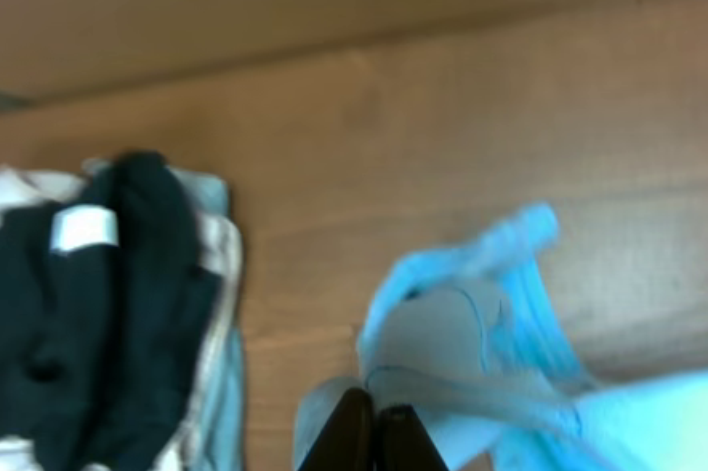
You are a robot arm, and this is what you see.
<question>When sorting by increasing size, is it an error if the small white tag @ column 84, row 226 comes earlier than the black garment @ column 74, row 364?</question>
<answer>No.</answer>
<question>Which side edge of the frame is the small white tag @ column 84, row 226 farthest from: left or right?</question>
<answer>Right.</answer>
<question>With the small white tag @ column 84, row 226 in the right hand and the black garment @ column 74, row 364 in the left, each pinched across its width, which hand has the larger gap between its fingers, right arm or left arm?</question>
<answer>Left arm.</answer>
